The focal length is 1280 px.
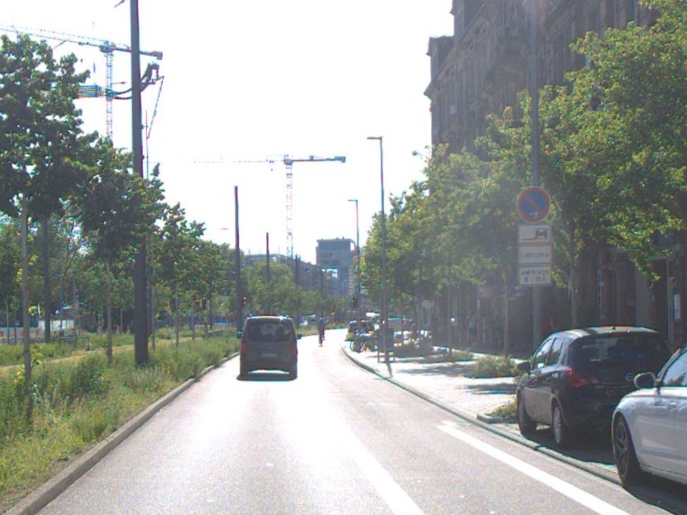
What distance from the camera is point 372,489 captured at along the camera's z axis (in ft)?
39.9

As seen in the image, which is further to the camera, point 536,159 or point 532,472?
point 536,159

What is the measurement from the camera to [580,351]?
16.6 meters

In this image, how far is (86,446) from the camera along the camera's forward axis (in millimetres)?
14633

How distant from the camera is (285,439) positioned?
17.5 m

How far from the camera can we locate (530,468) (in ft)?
46.5

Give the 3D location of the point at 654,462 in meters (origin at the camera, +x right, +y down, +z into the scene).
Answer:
(2.95, 1.86, 12.25)

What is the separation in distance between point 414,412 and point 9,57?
32.2 ft

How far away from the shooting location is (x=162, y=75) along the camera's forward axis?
107 feet

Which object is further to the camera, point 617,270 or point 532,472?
point 617,270

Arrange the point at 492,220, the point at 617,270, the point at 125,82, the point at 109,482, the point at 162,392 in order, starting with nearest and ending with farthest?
the point at 109,482 < the point at 162,392 < the point at 125,82 < the point at 492,220 < the point at 617,270

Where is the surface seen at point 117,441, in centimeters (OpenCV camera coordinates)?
(-286, 223, 1606)

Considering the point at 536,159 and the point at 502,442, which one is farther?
the point at 536,159

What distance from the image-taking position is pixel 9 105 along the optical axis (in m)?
16.8

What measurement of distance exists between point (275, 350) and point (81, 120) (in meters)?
21.0

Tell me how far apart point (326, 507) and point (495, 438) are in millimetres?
7750

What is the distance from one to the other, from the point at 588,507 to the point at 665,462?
119cm

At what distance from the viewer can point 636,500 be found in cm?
1164

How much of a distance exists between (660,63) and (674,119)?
100cm

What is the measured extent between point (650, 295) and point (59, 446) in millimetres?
29969

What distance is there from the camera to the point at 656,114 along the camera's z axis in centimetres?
1785

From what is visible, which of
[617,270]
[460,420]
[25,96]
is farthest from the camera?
[617,270]

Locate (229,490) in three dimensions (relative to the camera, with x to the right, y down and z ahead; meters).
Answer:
(-1.07, 2.09, 11.98)
